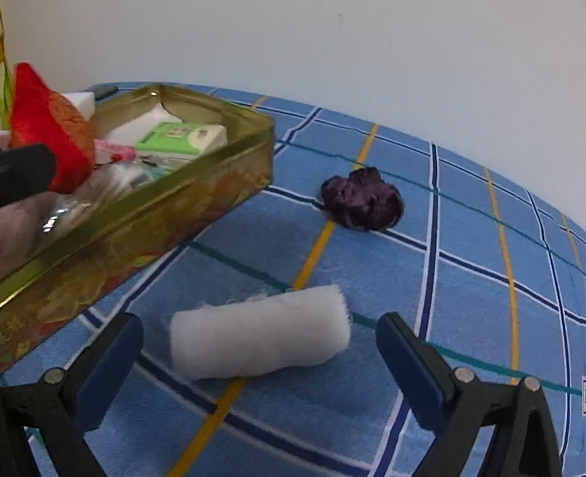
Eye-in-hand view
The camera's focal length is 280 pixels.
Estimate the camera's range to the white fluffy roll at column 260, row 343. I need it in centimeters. about 11.4 cm
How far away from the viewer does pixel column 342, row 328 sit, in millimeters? about 123 mm
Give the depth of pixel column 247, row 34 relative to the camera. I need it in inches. about 12.4 in
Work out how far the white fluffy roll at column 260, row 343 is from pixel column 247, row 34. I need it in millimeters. about 385 mm
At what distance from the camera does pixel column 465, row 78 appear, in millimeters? about 244 mm
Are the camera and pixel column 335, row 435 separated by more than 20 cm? no
